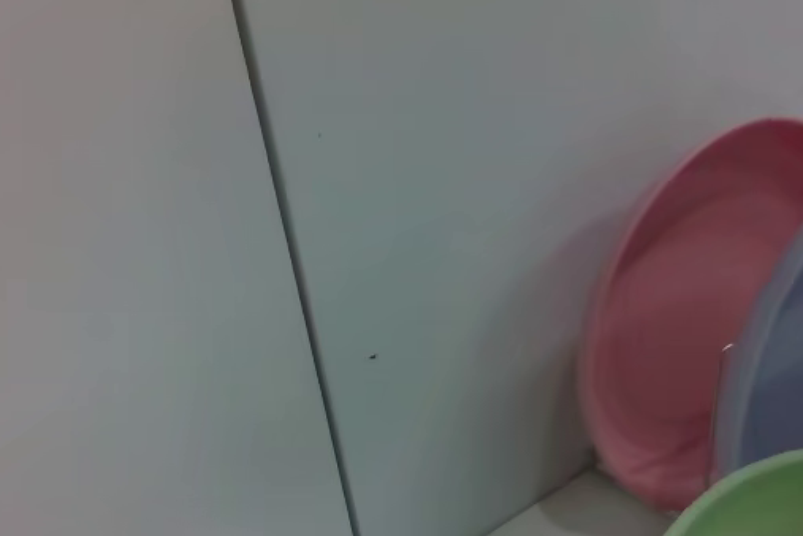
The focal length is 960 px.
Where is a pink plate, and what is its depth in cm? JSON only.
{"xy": [700, 310], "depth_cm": 51.0}
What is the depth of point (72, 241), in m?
0.334
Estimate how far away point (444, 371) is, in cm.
46.4
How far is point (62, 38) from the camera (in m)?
0.309
